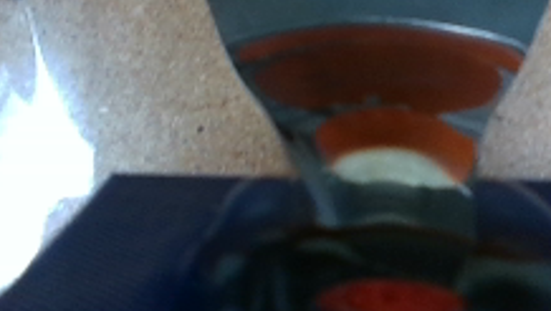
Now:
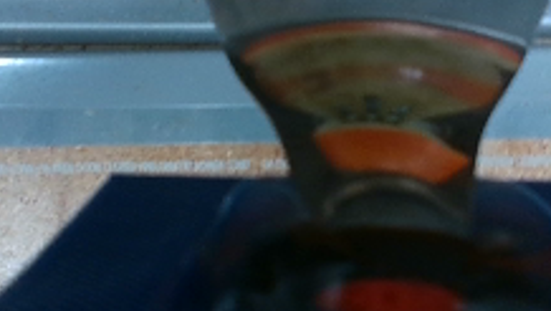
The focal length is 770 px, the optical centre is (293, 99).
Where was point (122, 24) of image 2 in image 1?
out of view
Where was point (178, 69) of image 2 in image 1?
out of view
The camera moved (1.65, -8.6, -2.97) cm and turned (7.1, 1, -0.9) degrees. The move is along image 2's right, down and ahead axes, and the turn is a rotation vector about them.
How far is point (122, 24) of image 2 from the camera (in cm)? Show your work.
Match in image 1: out of view, so can't triangulate
Estimated depth ≈ 17.2 cm
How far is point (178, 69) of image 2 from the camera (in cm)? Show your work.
Match in image 1: out of view, so can't triangulate
Estimated depth ≈ 18.2 cm
